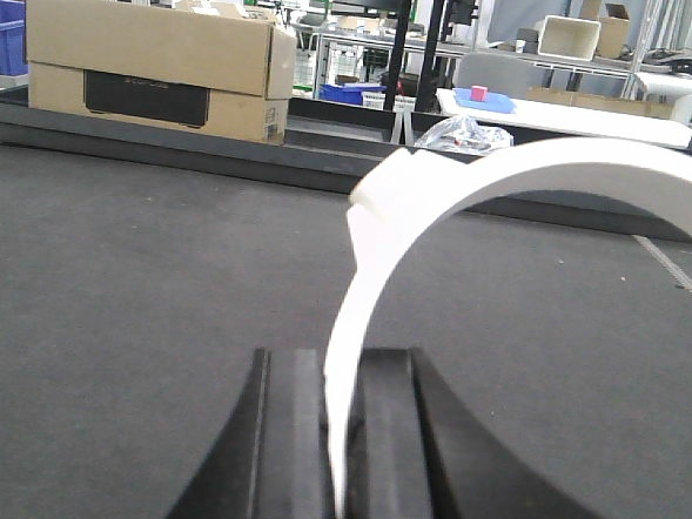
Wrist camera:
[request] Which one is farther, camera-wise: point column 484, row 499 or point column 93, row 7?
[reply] point column 93, row 7
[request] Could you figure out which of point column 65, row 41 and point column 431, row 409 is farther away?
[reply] point column 65, row 41
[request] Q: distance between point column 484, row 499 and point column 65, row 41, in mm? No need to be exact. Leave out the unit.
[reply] 1207
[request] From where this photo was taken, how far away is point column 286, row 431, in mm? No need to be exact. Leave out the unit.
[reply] 89
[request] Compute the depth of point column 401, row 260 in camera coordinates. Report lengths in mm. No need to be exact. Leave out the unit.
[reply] 882
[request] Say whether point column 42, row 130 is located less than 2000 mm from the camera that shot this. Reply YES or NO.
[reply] YES
